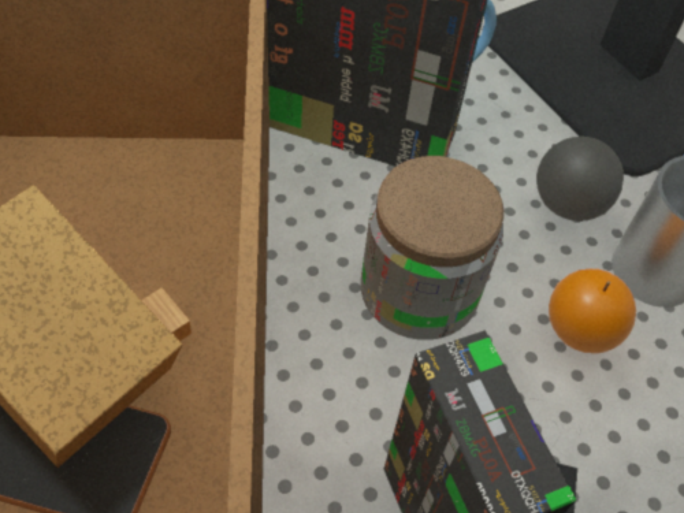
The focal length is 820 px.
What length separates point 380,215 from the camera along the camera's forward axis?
51.2cm

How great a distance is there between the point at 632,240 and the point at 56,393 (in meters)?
0.40

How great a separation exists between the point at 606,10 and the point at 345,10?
0.35 m

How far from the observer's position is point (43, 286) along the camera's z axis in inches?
18.65

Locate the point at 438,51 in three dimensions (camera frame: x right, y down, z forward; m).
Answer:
(0.067, -0.143, 0.562)

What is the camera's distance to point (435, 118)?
61.3cm

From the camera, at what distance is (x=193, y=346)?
0.57m

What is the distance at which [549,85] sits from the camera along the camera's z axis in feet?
2.38

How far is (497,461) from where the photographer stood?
0.37 m

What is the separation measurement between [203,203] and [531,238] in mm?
259

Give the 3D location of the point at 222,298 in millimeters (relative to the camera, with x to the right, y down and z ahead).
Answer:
(-86, 30, 592)

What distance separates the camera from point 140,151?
664mm

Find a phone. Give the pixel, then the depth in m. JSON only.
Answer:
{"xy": [28, 474], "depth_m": 0.507}

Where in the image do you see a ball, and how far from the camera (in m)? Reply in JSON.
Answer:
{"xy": [579, 178], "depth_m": 0.602}

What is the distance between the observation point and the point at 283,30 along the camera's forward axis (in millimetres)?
597

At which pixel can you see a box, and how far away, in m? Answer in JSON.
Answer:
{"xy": [47, 323], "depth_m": 0.468}

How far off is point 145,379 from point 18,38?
0.888ft
